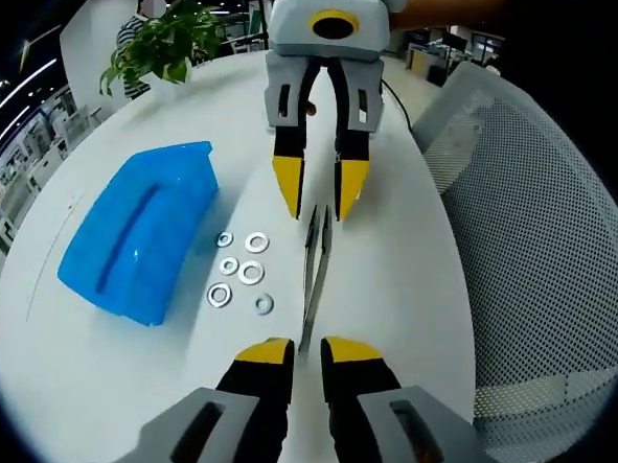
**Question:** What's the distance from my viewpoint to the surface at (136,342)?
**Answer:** The camera is 0.118 m from the surface at (136,342).

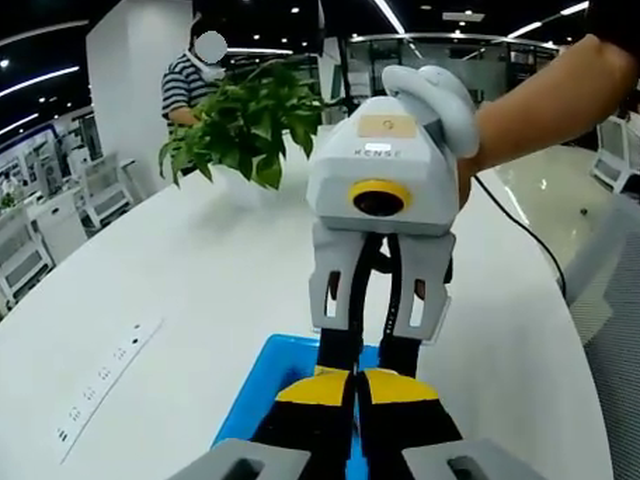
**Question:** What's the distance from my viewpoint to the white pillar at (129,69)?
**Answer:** The camera is 2.197 m from the white pillar at (129,69).

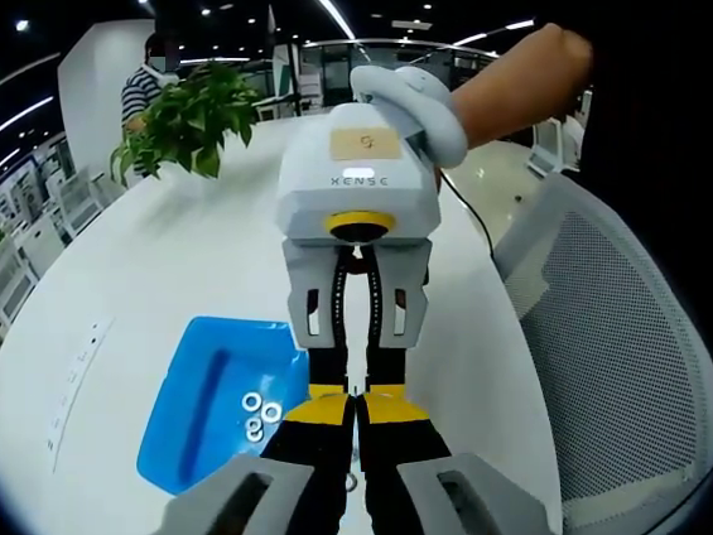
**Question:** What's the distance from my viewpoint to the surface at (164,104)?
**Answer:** The camera is 0.394 m from the surface at (164,104).

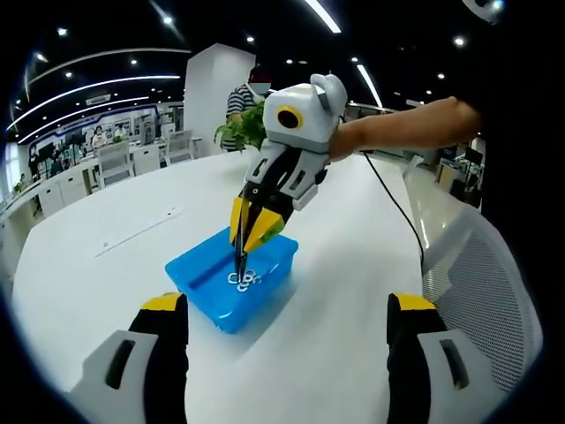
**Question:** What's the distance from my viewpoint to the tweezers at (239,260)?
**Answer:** The camera is 0.183 m from the tweezers at (239,260).

